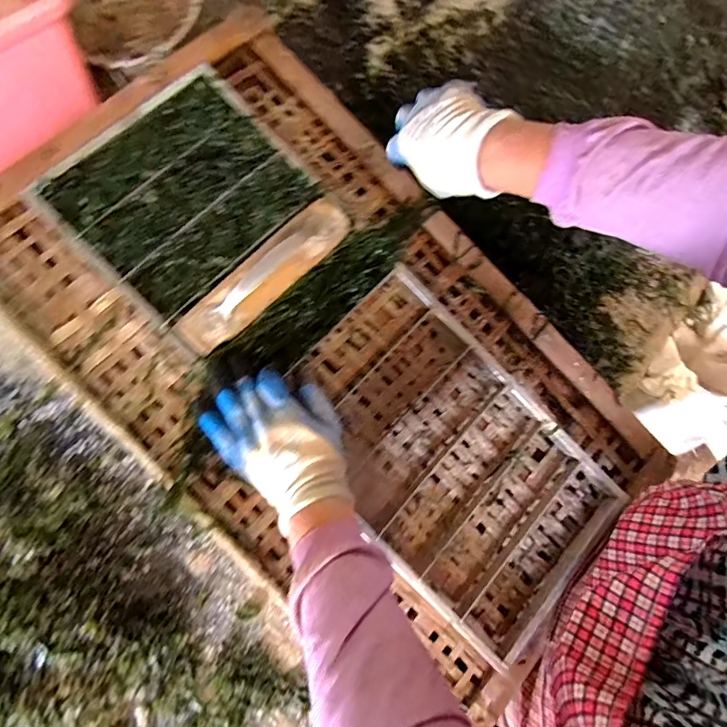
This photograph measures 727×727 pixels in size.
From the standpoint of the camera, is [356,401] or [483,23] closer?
[356,401]

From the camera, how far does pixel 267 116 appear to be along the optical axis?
0.54m

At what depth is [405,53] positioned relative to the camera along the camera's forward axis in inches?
32.34

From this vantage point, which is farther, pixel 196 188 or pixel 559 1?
pixel 559 1

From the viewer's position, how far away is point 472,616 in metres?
0.49

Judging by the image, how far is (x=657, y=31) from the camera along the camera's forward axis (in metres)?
0.74

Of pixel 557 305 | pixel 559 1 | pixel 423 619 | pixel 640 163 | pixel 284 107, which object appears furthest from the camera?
pixel 559 1

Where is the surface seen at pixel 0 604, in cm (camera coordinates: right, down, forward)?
(-31.2, 20.7, 37.3)

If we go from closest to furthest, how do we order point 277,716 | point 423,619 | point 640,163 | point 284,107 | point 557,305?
1. point 640,163
2. point 277,716
3. point 423,619
4. point 284,107
5. point 557,305

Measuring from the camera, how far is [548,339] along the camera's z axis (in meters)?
0.55

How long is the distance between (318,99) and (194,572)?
563mm

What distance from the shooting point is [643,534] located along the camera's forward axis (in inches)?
11.27

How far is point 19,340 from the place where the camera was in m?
0.43

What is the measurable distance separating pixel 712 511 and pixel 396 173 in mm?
461

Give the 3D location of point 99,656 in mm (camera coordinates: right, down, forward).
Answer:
(-235, 261, 386)

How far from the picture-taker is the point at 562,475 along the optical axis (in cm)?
53.7

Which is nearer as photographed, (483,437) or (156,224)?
(156,224)

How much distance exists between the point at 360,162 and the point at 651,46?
24.11 inches

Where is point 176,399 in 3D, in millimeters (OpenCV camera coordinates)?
(-202, 39, 470)

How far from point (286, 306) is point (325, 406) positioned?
116mm

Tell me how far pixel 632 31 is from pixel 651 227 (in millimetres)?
668

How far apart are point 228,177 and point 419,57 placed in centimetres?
55.8

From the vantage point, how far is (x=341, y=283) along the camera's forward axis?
0.49 m
